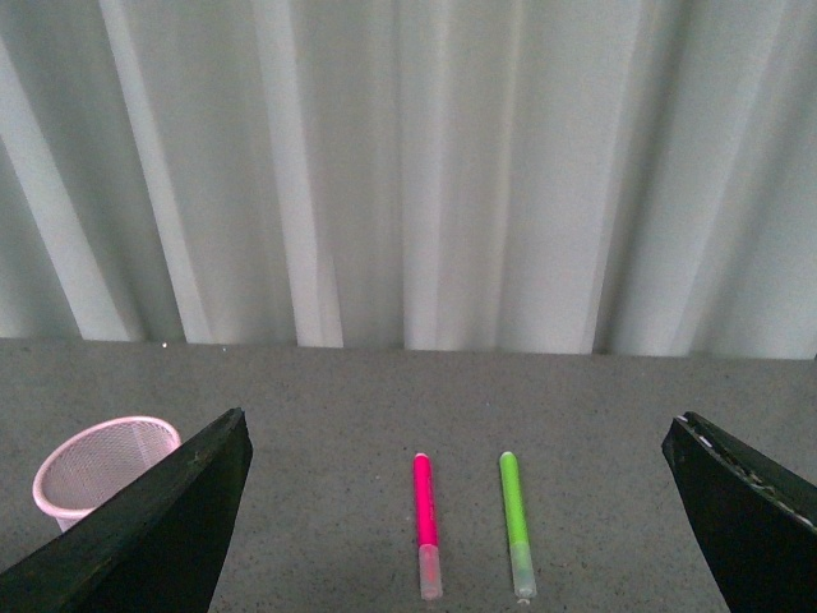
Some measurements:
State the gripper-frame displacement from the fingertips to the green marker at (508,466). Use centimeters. right: 8.3, down: 28.5, forward: 25.6
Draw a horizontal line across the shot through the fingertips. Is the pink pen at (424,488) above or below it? below
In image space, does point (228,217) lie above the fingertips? yes
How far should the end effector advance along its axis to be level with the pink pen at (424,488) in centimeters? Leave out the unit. 23.1
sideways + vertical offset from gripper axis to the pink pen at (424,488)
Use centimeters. right: 0.5, down: 28.5
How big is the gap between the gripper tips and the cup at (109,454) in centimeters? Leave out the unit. 36.4
